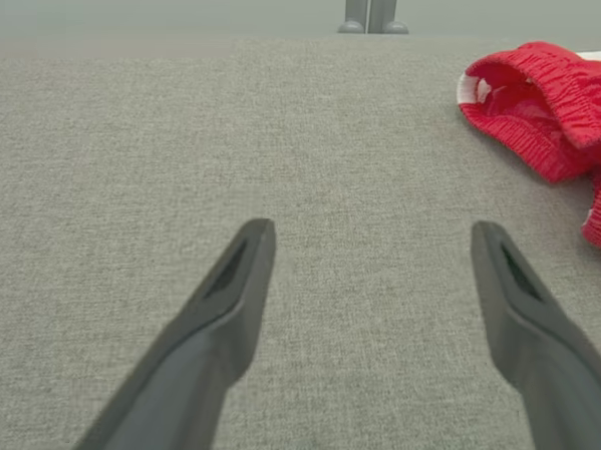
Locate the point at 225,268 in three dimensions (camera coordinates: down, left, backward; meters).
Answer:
(0.008, 0.014, -0.095)

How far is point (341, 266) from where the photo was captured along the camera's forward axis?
218mm

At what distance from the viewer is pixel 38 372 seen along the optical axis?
7.57 inches

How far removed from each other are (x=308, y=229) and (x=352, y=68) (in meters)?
0.163

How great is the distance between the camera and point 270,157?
10.55 inches

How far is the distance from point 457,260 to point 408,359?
5.5 centimetres

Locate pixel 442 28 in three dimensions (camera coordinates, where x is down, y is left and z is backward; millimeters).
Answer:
(-303, -218, -719)

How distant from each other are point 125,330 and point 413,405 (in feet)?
0.378

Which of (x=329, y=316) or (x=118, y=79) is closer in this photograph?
(x=329, y=316)

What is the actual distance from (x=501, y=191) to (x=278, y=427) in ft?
0.527

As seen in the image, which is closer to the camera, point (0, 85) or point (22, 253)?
point (22, 253)

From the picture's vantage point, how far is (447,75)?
0.336 meters

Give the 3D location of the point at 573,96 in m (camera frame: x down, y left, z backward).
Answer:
(-0.064, -0.135, -0.226)

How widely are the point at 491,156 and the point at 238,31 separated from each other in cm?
54.5

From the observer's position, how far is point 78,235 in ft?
0.773

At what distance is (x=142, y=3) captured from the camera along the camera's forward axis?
26.57 inches

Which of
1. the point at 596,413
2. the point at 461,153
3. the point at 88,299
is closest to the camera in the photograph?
the point at 596,413

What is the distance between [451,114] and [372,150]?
0.065 metres

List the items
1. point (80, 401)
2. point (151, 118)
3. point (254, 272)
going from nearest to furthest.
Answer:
point (254, 272), point (80, 401), point (151, 118)

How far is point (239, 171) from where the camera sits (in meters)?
0.262

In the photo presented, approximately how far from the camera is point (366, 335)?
0.196 meters

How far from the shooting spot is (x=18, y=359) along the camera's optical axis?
19.6 cm

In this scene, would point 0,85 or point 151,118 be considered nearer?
point 151,118
